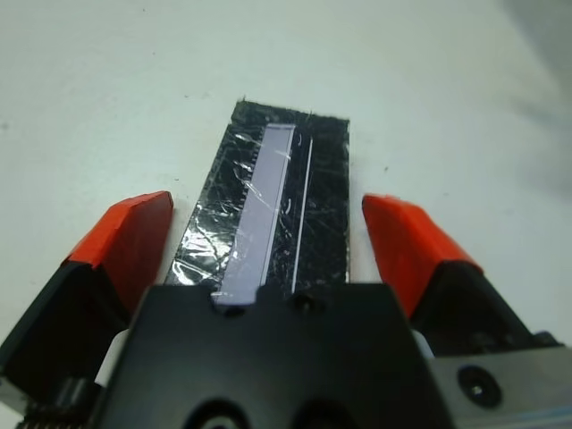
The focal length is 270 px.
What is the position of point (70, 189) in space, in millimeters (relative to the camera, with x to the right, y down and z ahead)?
(-98, -17, 131)

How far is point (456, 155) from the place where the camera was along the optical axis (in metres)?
0.187

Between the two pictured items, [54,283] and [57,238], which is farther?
[57,238]

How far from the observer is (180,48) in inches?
7.76

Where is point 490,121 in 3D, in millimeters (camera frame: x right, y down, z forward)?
(174, -81, 208)

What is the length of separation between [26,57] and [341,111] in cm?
21.4

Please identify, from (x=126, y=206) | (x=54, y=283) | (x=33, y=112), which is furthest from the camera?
(x=33, y=112)

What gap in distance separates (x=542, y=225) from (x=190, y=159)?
22.3 cm

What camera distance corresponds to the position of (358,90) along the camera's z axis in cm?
20.3

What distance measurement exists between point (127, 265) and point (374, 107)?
0.193m

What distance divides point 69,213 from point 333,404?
137 mm

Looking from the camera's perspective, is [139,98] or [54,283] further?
[139,98]

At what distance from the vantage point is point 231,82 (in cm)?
18.8

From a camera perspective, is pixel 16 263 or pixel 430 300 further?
pixel 16 263

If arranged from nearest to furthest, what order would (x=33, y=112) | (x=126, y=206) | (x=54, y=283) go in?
(x=54, y=283), (x=126, y=206), (x=33, y=112)

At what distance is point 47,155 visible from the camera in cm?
13.9

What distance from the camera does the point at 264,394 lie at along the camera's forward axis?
4.3 cm

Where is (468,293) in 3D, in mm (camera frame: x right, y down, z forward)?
(52, 18, 69)

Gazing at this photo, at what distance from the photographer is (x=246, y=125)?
0.136m

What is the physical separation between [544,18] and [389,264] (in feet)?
1.488

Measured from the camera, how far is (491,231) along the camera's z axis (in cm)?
15.8

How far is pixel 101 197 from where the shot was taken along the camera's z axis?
0.432 feet
